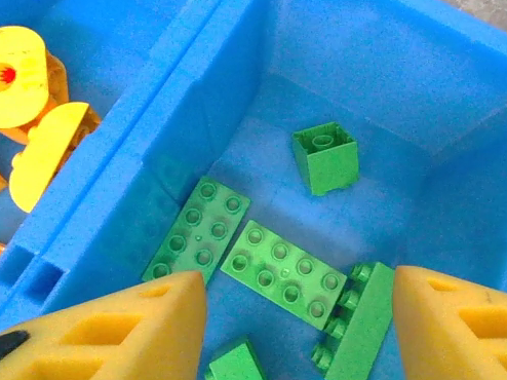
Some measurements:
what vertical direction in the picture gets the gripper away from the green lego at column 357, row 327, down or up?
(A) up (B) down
(A) up

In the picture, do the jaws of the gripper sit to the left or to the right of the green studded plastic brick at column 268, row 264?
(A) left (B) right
(B) right

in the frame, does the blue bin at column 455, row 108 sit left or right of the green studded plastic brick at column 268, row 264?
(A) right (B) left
(A) right

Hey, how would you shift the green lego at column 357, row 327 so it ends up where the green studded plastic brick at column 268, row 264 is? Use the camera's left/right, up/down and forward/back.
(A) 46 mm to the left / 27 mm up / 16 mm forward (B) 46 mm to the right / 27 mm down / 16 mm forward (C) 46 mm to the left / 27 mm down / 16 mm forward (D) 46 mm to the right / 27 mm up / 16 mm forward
(A) 46 mm to the left / 27 mm up / 16 mm forward

